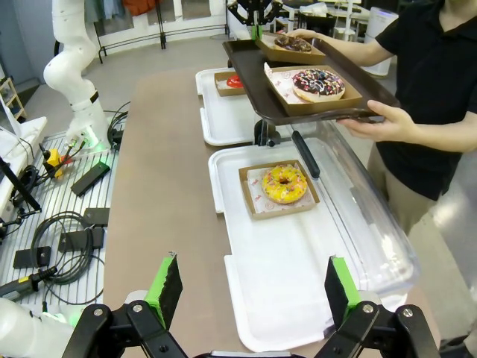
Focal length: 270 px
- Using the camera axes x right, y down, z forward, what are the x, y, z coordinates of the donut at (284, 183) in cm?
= (9.7, -0.5, 56.9)
